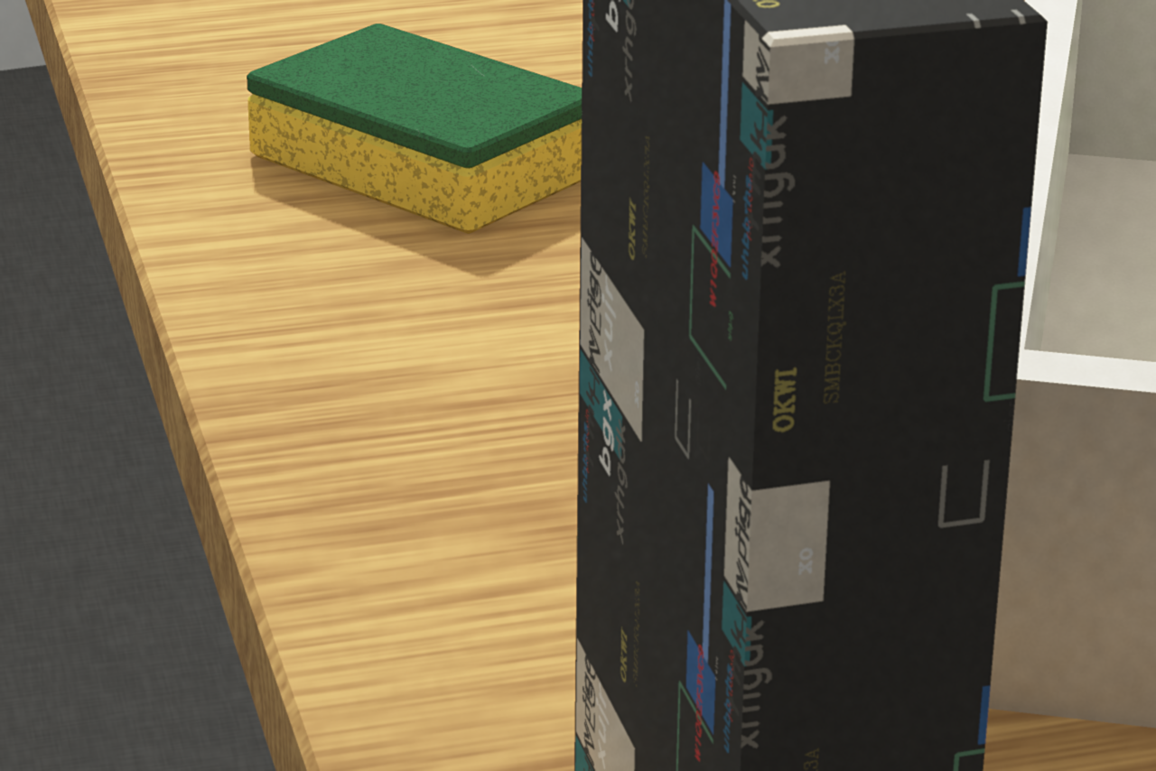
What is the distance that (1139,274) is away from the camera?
0.783 metres

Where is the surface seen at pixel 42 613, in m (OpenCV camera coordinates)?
(-0.400, 0.171, 2.243)

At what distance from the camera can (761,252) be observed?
422 mm

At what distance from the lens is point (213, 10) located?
3.153 feet

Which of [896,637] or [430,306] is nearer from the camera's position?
[896,637]

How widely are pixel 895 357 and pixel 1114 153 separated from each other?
17.08 inches

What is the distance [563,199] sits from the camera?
2.726 ft

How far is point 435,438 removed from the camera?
2.317 ft

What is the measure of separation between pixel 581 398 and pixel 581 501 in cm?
2.1

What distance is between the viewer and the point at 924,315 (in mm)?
434

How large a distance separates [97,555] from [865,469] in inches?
75.73

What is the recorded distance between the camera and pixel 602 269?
508 mm

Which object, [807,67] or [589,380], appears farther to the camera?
[589,380]

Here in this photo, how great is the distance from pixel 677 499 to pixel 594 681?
7.8 centimetres

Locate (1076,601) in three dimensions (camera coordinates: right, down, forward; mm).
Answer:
(98, 43, 591)

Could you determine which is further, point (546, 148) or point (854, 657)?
point (546, 148)

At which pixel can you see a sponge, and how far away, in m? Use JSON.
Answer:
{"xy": [418, 125], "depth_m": 0.810}

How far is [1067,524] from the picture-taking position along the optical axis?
0.584 m
